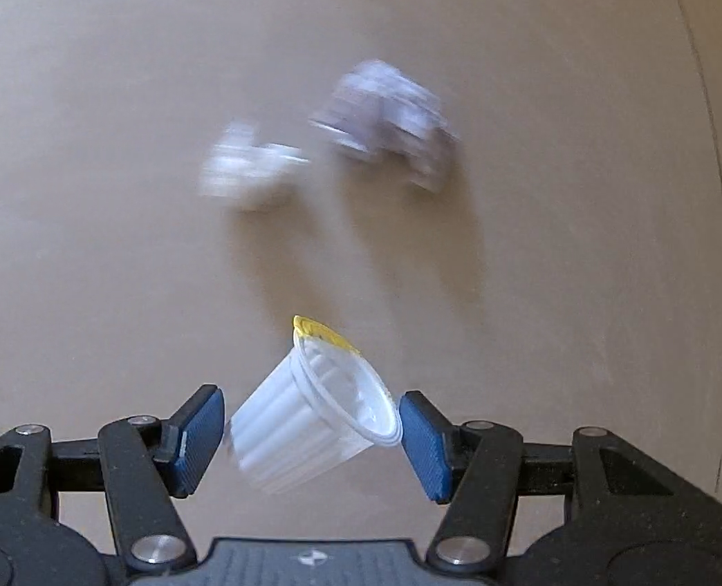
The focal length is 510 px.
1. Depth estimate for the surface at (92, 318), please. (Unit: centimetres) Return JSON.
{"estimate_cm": 25.9}
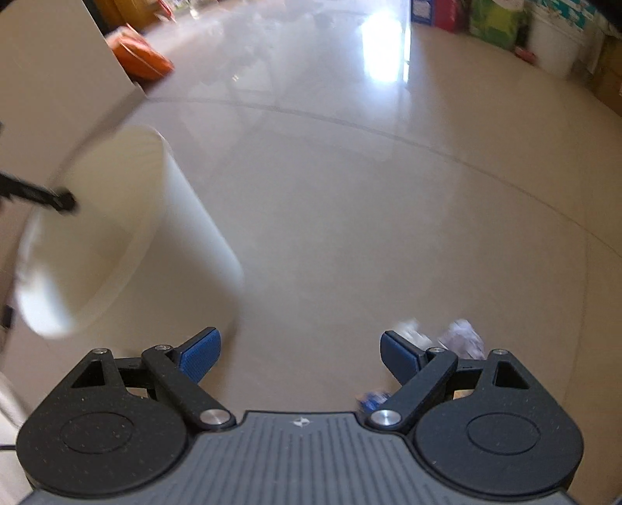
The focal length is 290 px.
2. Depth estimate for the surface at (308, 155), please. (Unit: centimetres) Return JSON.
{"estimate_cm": 54.0}
